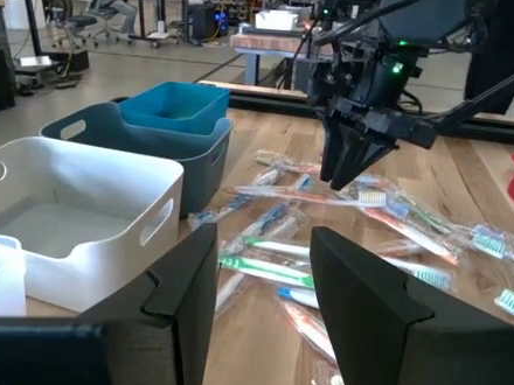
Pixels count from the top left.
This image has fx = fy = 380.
<question>Ignoring left-right and up-down, how far ahead of the fingers along the tool axis is the toothbrush located at (513, 302) (m)? Answer in JSON.</question>
<answer>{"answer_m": 0.166}</answer>
<question>Is the gripper going to be short of the white bin located at (82, 198) even after moving 0.4 metres in the direction it points? Answer in JSON.</question>
<answer>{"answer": false}</answer>
<question>How far should you strafe to line up with the toothbrush located at (513, 302) (m)? Answer in JSON. Positive means right.</question>
<answer>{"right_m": 0.226}</answer>
<question>The toothbrush located at (513, 302): how far above or below the gripper axis, as the wrist camera sees it (m)? Answer in JSON. Positive means up.</question>
<answer>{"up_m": -0.146}</answer>
<question>For alignment with the white bin located at (82, 198), is a rightward move of the end effector required? Answer in JSON.</question>
<answer>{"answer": false}</answer>
